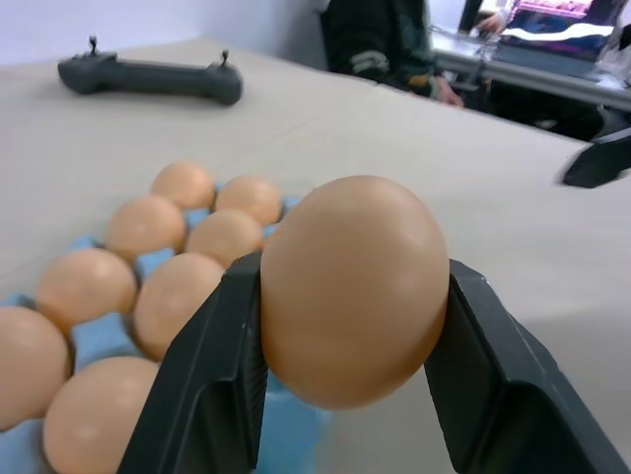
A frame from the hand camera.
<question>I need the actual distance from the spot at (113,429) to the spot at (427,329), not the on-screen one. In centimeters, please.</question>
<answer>The distance is about 10.1 centimeters.</answer>
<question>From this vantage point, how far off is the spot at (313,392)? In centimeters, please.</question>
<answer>7.7 centimeters or so.</answer>
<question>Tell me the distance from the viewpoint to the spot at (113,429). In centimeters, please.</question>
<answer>11.7 centimeters from the camera.</answer>
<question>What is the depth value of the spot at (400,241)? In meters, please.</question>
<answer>The camera is 0.076 meters from the spot at (400,241).</answer>
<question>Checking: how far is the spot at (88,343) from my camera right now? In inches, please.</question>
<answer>Approximately 5.8 inches.</answer>
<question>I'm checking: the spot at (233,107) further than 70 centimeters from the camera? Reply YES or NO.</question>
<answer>NO</answer>
